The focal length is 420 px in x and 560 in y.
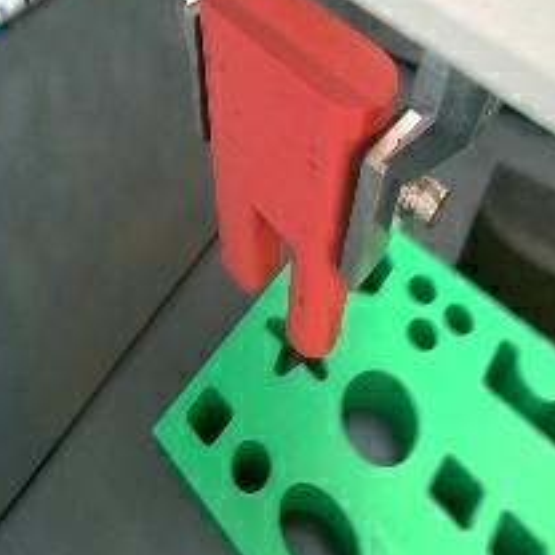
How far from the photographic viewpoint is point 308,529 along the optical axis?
302mm

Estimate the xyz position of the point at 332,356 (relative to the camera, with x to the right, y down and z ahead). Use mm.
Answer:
(40, 43, 312)

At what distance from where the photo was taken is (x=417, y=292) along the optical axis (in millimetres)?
357

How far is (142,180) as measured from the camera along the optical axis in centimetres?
37.4

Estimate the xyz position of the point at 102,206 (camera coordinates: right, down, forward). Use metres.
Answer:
(-0.150, -0.046, 0.351)

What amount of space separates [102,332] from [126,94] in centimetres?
16.0

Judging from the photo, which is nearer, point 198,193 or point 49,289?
point 49,289

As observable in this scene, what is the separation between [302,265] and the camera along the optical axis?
0.152 metres

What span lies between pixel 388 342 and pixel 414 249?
0.076 meters

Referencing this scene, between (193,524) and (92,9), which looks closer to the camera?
(193,524)

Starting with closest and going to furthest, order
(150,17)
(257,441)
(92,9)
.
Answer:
(257,441) < (92,9) < (150,17)

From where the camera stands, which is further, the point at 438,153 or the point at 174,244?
the point at 174,244

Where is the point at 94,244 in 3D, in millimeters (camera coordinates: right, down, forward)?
(-155, -21, 346)

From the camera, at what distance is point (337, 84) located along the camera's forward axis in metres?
0.108

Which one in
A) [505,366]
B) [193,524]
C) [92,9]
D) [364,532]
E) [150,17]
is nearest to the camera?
[364,532]

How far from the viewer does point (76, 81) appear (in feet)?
1.113

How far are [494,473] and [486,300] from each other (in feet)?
0.341

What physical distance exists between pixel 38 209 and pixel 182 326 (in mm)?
140

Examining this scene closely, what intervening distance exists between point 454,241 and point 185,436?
30.2cm

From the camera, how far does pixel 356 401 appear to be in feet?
1.090

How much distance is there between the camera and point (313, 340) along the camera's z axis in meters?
0.177

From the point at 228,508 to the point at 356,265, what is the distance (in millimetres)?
181

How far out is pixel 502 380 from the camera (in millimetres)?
328
